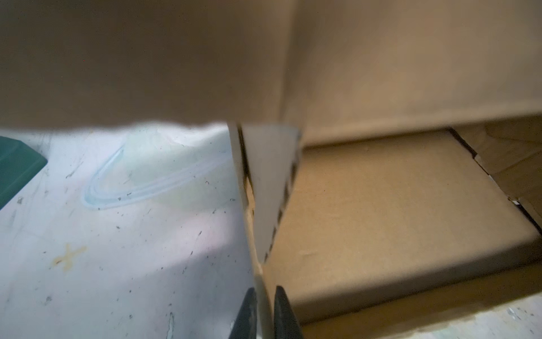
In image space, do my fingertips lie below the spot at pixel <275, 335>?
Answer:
No.
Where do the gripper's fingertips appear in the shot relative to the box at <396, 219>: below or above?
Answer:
In the shot, the gripper's fingertips are below the box at <396, 219>.
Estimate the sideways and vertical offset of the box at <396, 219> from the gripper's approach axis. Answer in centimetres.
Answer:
Go 13.5 cm to the right and 2.6 cm down.
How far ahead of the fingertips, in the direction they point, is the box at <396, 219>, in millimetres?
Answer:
That'd be 92 mm.
